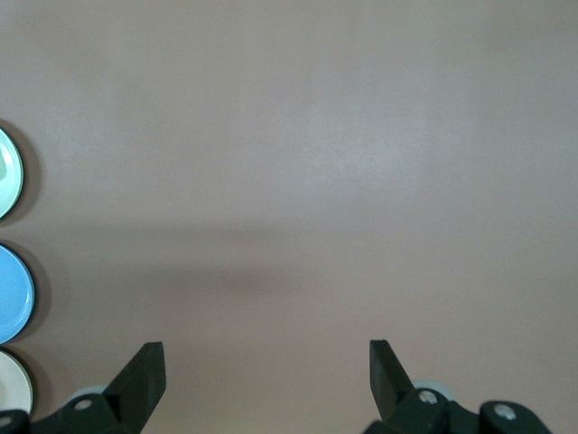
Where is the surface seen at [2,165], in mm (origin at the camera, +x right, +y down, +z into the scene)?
(-493, -91, 591)

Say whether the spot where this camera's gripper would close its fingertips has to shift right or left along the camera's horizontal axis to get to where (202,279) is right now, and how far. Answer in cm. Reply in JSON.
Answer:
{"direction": "left", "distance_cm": 15.0}

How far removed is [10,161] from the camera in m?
0.591

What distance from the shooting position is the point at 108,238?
629 millimetres

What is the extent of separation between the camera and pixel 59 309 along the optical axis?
2.116 ft

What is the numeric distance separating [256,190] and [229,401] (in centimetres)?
40.2

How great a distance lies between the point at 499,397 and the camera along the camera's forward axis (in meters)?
0.646

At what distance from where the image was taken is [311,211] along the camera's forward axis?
615mm

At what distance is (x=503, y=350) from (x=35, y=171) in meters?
0.903

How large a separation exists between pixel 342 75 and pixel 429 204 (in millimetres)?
267

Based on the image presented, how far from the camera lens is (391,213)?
2.006ft

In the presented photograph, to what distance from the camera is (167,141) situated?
60.5 cm

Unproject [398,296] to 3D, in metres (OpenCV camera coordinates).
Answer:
(0.194, 0.140, 0.629)

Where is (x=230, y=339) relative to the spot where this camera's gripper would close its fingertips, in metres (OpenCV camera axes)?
(-0.101, 0.163, 0.479)

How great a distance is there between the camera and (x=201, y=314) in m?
0.639

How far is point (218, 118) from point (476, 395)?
27.18 inches

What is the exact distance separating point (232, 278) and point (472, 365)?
47.1 centimetres

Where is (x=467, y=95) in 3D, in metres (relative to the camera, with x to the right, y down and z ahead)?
(0.296, -0.207, 0.583)

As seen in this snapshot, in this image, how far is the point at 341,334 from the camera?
639 millimetres

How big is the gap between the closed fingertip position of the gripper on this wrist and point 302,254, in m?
0.461

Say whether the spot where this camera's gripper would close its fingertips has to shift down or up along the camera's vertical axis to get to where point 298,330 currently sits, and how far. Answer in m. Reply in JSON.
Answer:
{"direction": "down", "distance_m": 0.145}

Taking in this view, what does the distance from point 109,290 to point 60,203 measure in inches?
7.00
